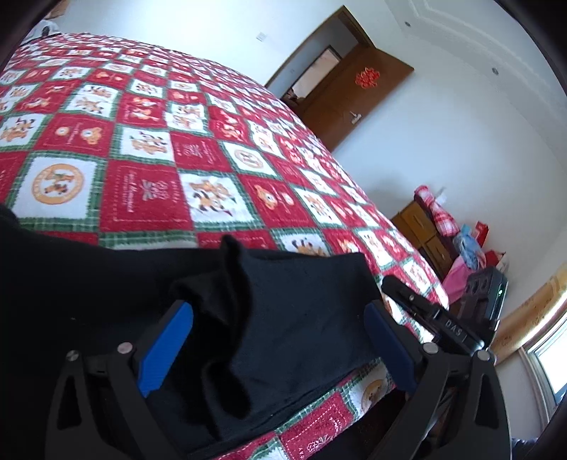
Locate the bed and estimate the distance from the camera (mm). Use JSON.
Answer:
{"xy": [149, 191], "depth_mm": 173}

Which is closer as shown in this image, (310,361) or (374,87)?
(310,361)

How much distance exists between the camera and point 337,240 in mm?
317

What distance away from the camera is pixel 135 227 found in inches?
5.66

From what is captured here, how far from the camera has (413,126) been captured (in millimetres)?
1782

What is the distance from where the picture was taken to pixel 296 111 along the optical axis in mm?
2766

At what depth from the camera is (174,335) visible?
84 mm

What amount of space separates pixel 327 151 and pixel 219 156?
699 millimetres

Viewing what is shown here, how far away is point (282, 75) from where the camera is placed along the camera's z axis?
3.272 m

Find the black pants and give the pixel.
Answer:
[291,318]

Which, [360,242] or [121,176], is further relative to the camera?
[360,242]

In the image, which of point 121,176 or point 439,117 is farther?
point 439,117

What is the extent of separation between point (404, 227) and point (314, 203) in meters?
1.451

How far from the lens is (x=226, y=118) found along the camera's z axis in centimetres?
39.6

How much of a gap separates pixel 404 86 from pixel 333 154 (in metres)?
1.332

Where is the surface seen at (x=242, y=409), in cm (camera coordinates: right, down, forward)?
(-2.1, 10.4, 10.3)

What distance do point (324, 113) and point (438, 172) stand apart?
1.624 m

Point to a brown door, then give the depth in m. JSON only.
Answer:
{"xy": [351, 103], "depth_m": 2.173}

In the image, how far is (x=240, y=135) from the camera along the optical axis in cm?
38.4

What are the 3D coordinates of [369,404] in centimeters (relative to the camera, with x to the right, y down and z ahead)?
(11.0, 19.5, 18.8)
